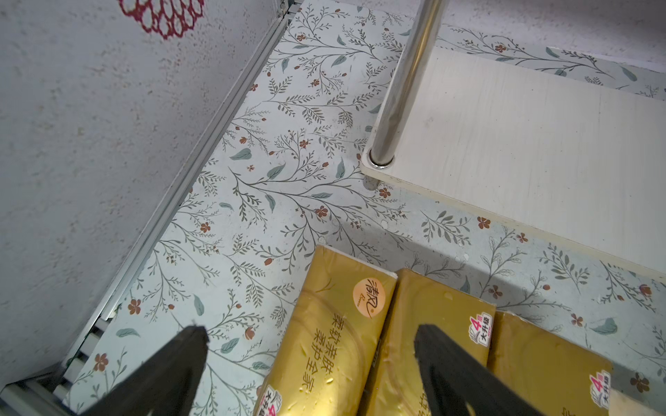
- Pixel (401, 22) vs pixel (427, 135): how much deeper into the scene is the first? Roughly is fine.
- Estimated 0.16 m.
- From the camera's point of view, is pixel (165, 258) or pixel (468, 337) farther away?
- It's pixel (165, 258).
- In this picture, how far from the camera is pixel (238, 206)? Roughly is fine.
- Around 0.33 m.
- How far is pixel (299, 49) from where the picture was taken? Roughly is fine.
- It's about 0.42 m away.
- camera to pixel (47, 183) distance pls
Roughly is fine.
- Somewhere near 0.24 m.
